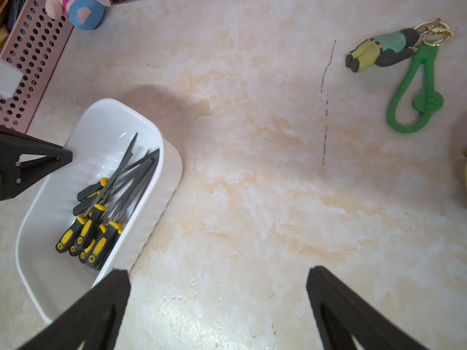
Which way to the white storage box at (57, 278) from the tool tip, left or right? left
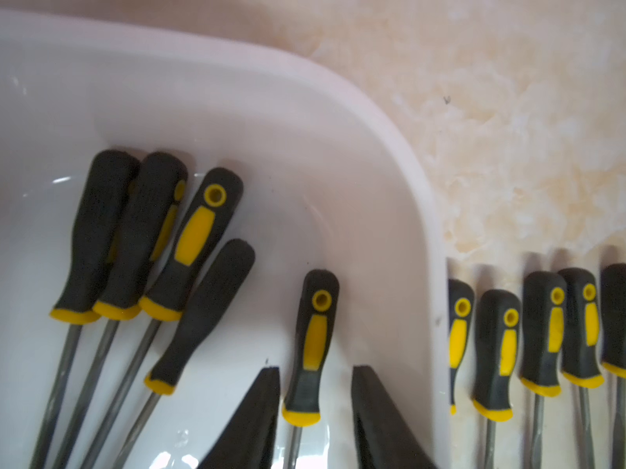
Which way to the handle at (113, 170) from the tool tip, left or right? left
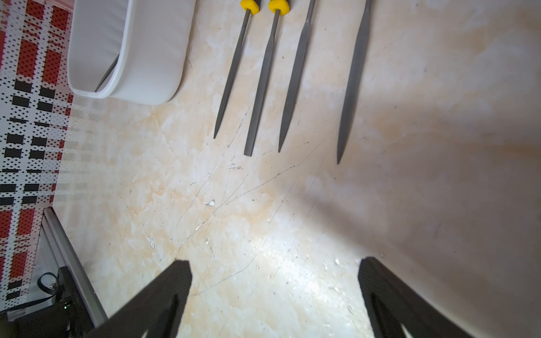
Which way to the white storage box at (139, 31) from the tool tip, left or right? left
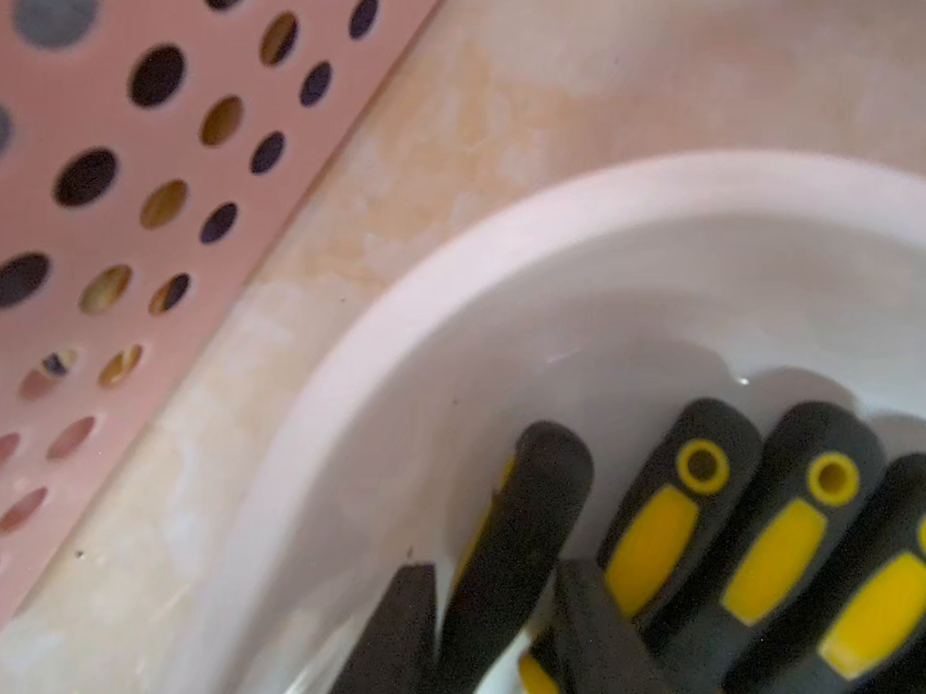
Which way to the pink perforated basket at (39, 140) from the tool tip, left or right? left
